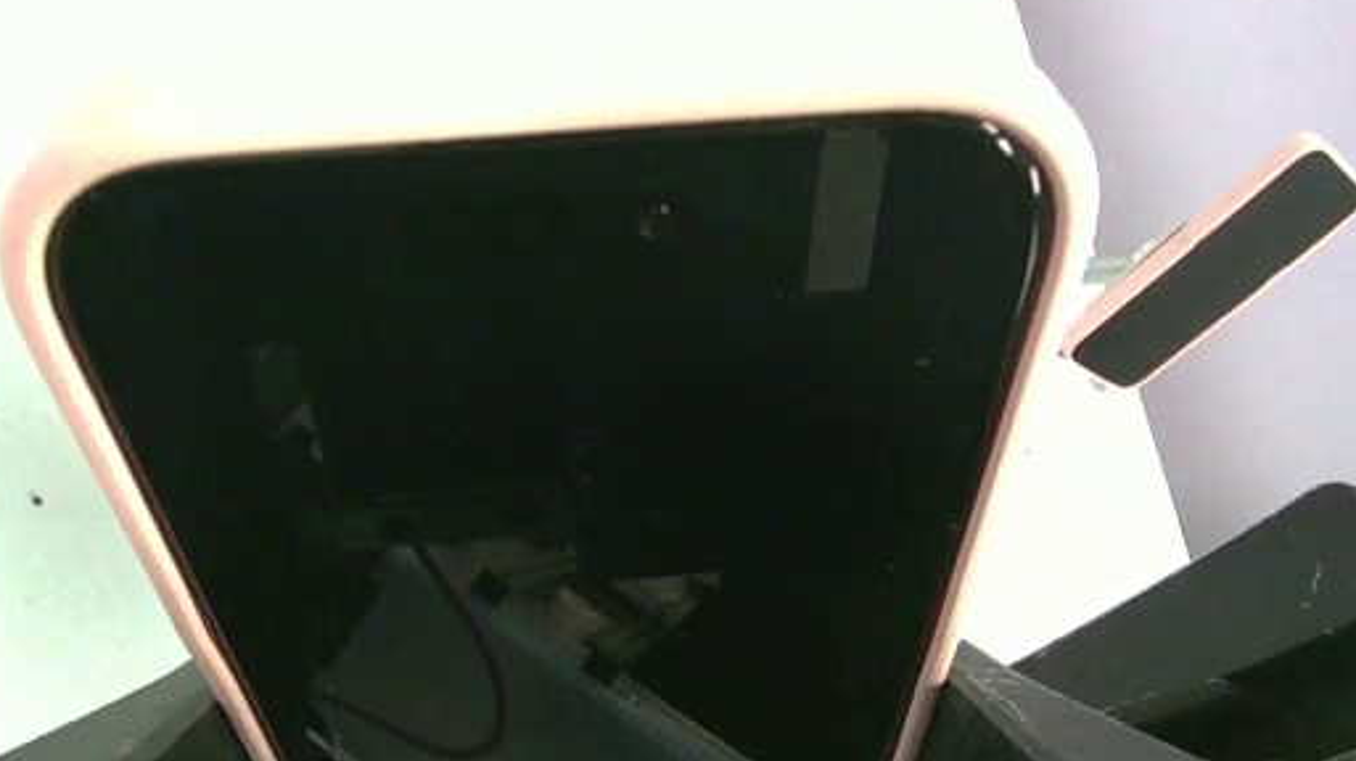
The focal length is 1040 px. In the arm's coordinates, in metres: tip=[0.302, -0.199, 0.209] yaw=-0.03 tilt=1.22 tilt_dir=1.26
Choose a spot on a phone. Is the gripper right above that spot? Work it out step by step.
Phone: pixel (540, 416)
Where the gripper would land: (593, 598)
Error right in the picture: about -0.042 m
Error up in the picture: about 0.008 m
Picture right, in the arm's axes = (cos(yaw), sin(yaw)) = (cos(-0.03), sin(-0.03)) = (1.000, -0.030)
Picture up, in the arm's axes = (-sin(yaw), cos(yaw)) = (0.030, 1.000)
Move = error right * picture right + error up * picture up = -0.042 * (1.000, -0.030) + 0.008 * (0.030, 1.000) = (-0.042, 0.009) m
Target = tip + move = (0.302, -0.199) + (-0.042, 0.009) = (0.260, -0.190) m
Length of the move = sqrt((-0.042)^2 + 0.009^2) = 0.043 m
Lined up (within 0.02 m)? 0.043 >= 0.02, so no
